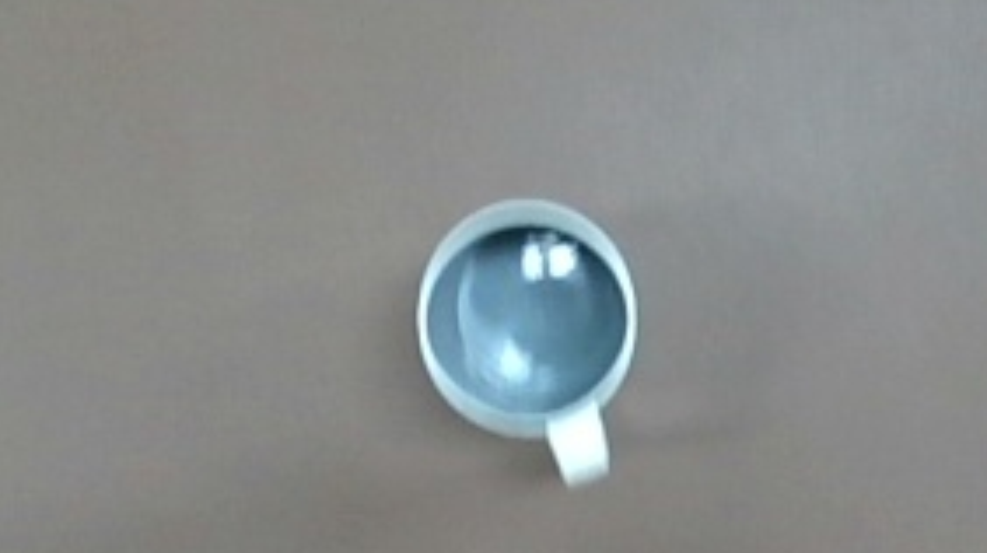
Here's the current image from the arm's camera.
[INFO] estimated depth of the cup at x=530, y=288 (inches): 23.0
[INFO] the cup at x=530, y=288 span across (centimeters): 9.0
